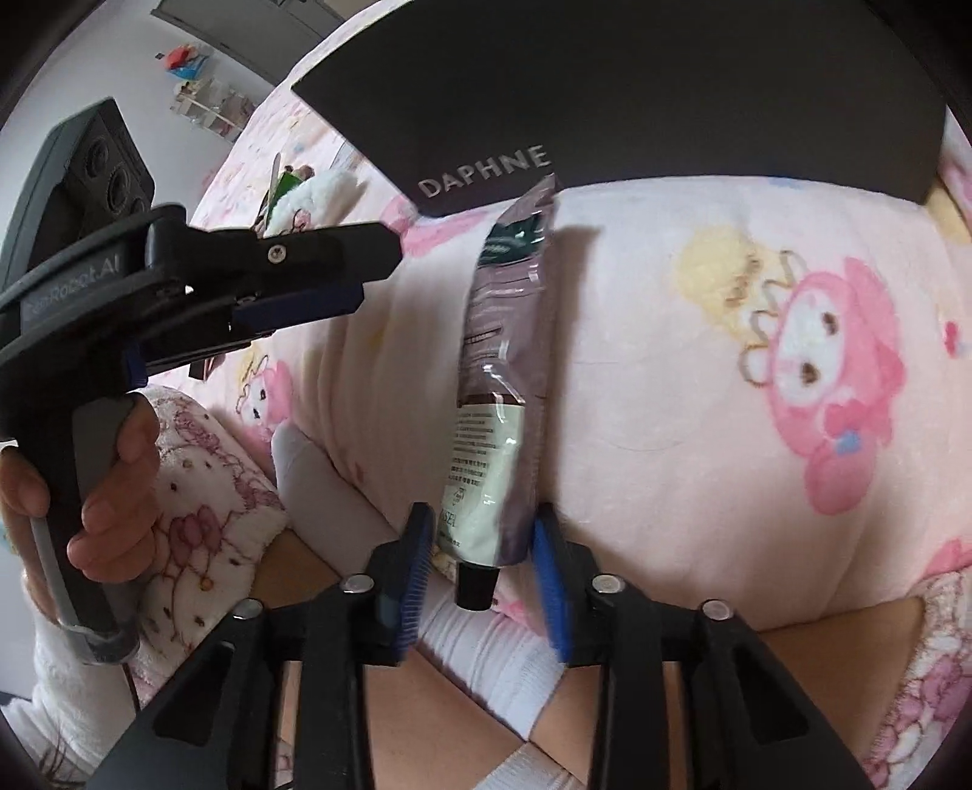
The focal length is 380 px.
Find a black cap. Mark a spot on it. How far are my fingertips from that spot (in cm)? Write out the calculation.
Where the fingertips would meet: at (485, 519), depth: about 12.9 cm
Black cap: at (474, 580), depth: about 10.6 cm
Ahead = object depth - fingertip depth = 10.6 - 12.9 = -2.3 cm
Right of the fingertips: about -0.3 cm
Down from the fingertips: about 1.3 cm
Total distance = sqrt(ahead^2 + right^2 + down^2) = sqrt((-2.3)^2 + (-0.3)^2 + 1.3^2) = 2.7 cm
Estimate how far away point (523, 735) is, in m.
0.115
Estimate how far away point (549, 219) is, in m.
0.108
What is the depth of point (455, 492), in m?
0.110
